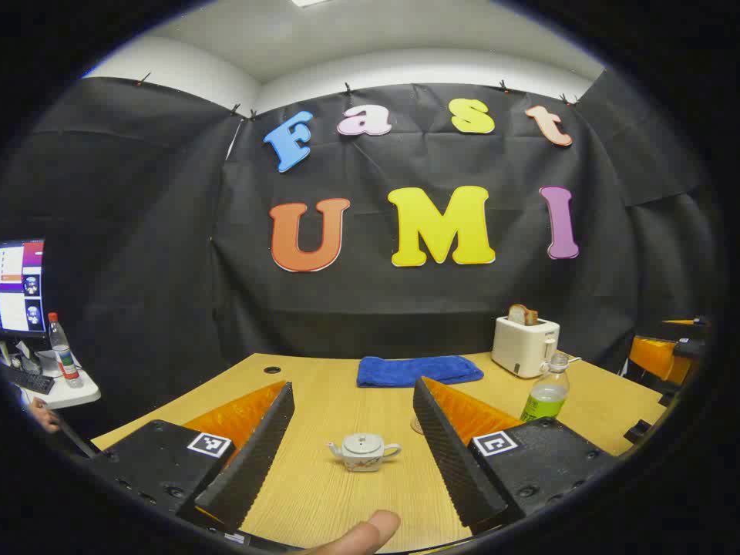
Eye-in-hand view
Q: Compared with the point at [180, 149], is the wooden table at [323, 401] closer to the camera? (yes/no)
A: Yes
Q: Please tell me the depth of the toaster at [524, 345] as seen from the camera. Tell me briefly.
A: That's 498mm.
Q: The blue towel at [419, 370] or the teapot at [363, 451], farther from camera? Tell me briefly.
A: The blue towel lies farther out.
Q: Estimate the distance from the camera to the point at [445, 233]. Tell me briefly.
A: The point at [445, 233] sits about 740mm away.
